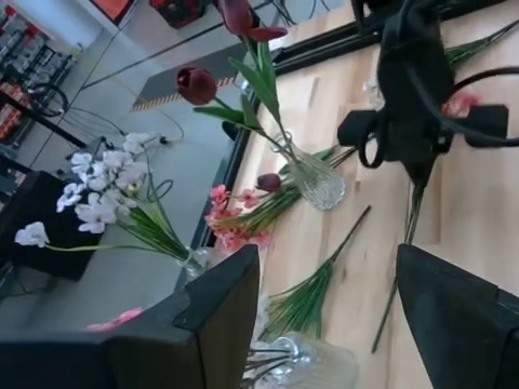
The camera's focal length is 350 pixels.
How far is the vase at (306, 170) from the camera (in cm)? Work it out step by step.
Physical size ≈ 5.0 cm
Opposite edges: (295, 183), (318, 158)
Size in the image = √((318 − 295)² + (183 − 158)²) = 34 px
Distance from the camera = focal length × physical size ÷ size in the image = 350 × 5.0 ÷ 34 = 51.5 cm
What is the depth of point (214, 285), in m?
0.08
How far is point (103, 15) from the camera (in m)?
4.93
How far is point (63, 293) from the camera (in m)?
2.51
